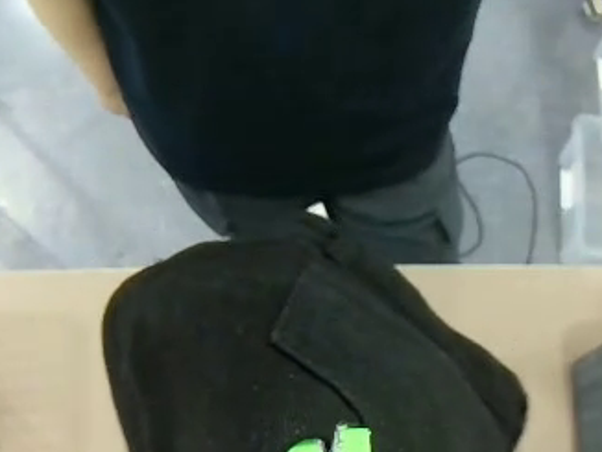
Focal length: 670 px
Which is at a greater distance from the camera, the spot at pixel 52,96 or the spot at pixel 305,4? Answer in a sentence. That would be the spot at pixel 52,96.
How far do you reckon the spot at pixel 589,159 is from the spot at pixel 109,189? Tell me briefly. Roughly 120 cm.
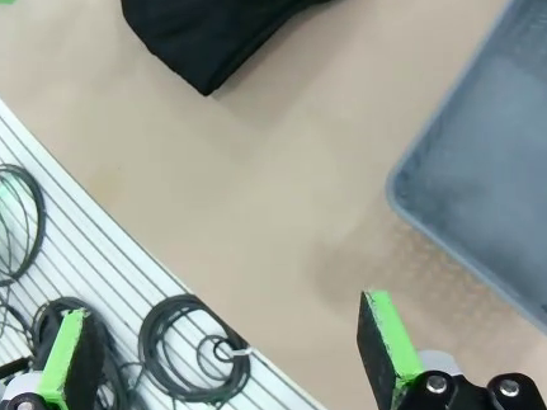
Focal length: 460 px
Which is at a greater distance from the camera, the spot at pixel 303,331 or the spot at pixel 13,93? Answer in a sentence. That would be the spot at pixel 13,93.
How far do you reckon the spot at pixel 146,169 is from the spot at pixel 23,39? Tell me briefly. Roughly 32 cm.
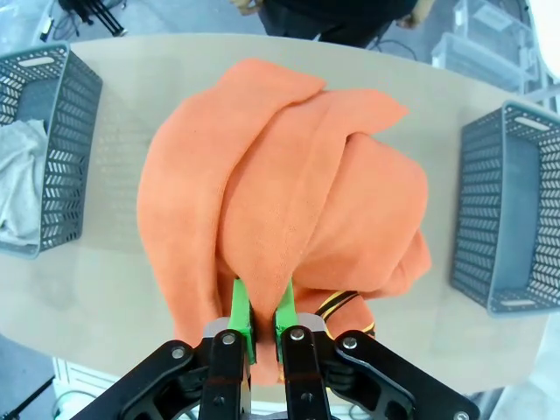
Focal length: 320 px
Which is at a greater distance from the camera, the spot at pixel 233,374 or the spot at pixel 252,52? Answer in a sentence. That would be the spot at pixel 252,52.
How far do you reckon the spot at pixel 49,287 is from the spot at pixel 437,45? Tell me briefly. Roughly 182 cm.
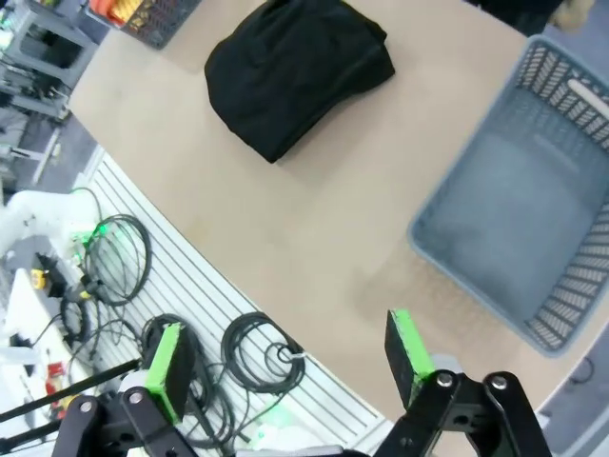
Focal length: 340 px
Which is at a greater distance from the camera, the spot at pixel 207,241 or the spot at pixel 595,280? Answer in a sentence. That would be the spot at pixel 207,241.
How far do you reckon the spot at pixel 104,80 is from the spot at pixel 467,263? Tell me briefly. Roughly 85 cm.
